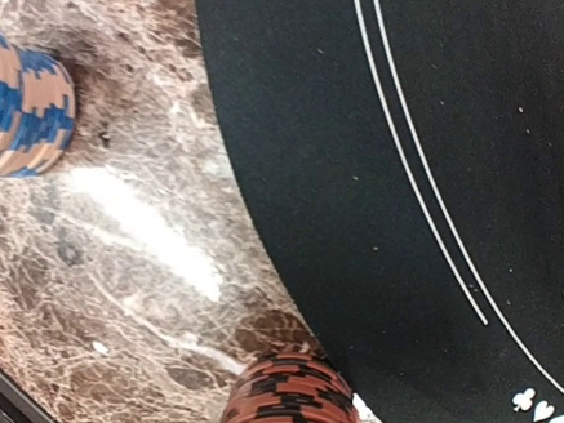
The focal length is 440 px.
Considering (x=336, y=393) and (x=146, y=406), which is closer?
(x=336, y=393)

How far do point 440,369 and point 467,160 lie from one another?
6.4 centimetres

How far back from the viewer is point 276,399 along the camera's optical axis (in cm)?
9.9

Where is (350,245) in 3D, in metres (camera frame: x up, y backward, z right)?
(-0.009, -0.122, 0.019)

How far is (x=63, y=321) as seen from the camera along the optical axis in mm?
132

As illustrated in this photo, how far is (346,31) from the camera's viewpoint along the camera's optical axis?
0.376 feet

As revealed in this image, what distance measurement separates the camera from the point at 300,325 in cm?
12.8

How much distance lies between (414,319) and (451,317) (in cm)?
1.1

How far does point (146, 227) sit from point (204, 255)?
1.9cm

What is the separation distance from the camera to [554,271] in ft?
0.390

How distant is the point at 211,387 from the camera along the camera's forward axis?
0.132 meters

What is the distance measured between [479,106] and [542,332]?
0.074m

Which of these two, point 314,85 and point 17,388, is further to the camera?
point 17,388

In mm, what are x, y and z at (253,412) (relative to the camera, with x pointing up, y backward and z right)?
(-46, -95, -7)

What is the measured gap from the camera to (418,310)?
0.404 ft

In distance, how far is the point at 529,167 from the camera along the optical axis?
11.6 cm

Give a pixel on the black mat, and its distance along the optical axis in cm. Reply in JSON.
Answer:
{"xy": [475, 123], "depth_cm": 11.5}
